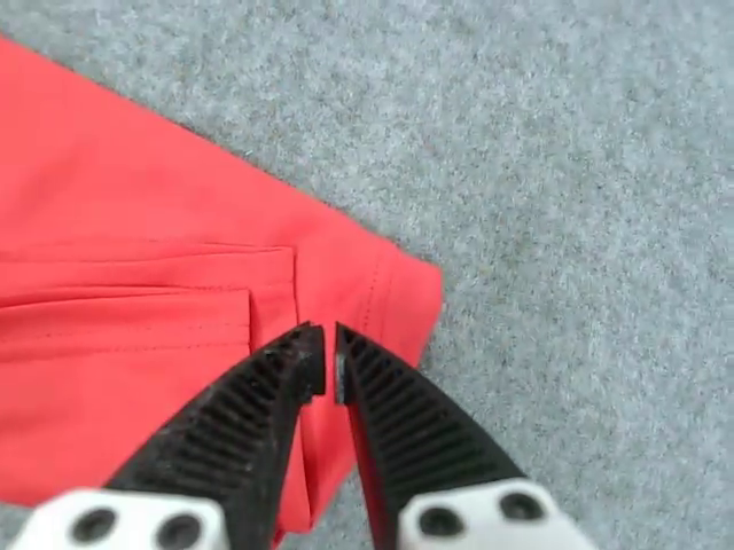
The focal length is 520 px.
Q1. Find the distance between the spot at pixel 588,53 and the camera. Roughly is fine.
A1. about 25 cm

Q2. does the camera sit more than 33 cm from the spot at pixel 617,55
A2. no

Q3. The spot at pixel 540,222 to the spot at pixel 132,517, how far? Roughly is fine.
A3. about 21 cm

